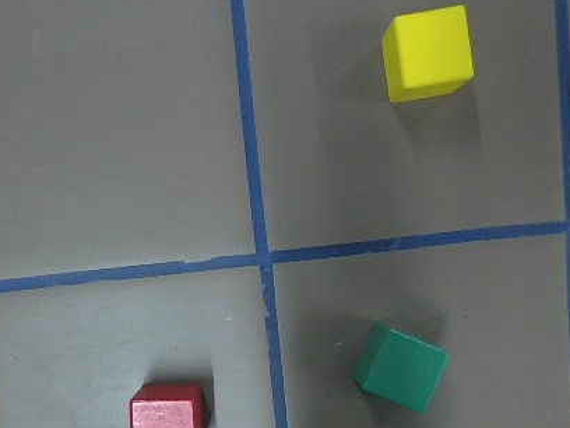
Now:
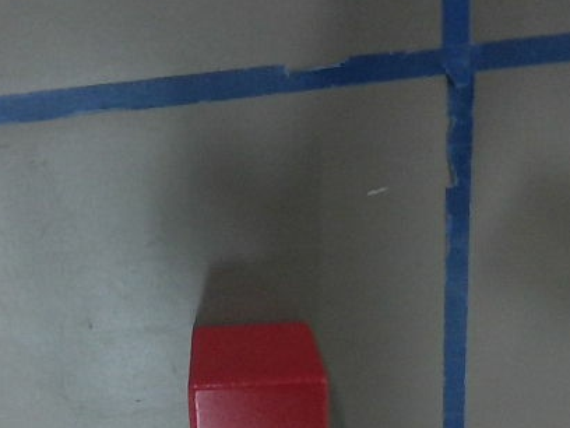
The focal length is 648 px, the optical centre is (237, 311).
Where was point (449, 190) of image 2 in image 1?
[266, 318]
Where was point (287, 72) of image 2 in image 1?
[185, 263]
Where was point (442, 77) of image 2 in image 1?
[257, 266]
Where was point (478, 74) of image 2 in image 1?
[274, 265]
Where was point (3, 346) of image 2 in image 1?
[45, 394]
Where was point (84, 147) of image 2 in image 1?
[92, 296]
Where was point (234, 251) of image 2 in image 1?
[162, 346]
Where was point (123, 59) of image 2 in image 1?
[112, 258]
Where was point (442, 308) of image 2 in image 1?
[269, 379]
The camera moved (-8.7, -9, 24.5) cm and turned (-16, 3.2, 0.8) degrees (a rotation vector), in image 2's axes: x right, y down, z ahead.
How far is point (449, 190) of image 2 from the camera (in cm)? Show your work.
Same point in image 1: (266, 318)
Lens distortion: small
With the camera's turn undone = (266, 318) rotated by (16, -3.2, -0.8) degrees = (229, 133)
Shift in x = 229 - 449 = -220 px
Pixels from centre = 229 - 237 = -8 px
Depth = (focal length * move right - pixels from centre * move ahead) / shift = (648 * (-8.7) - (-8) * 24.5) / (-220) = (-5637.6 - (-196)) / (-220) = -5441.6 / (-220) = 24.7 cm
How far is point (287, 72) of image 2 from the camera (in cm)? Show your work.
Same point in image 1: (185, 263)
Lens distortion: small
With the camera's turn undone = (185, 263) rotated by (16, -3.2, -0.8) degrees = (142, 72)
Shift in x = 142 - 287 = -145 px
Pixels from centre = 142 - 237 = -95 px
Depth = (focal length * move right - pixels from centre * move ahead) / shift = (648 * (-8.7) - (-95) * 24.5) / (-145) = (-5637.6 - (-2327.5)) / (-145) = -3310.1 / (-145) = 22.8 cm
